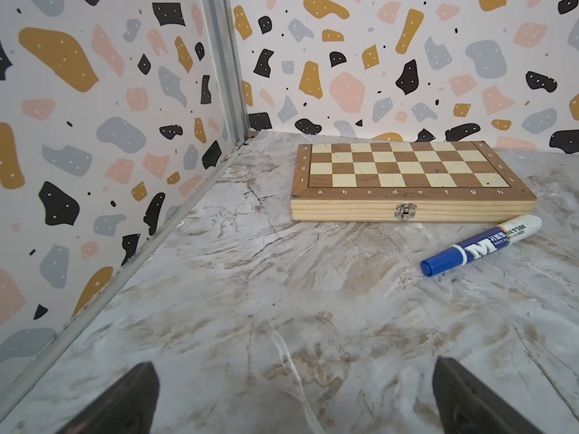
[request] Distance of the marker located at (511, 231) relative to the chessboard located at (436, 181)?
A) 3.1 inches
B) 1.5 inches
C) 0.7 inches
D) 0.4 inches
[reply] A
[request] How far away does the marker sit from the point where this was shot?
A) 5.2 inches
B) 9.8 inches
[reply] B
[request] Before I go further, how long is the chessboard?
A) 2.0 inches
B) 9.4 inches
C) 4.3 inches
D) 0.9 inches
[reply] B
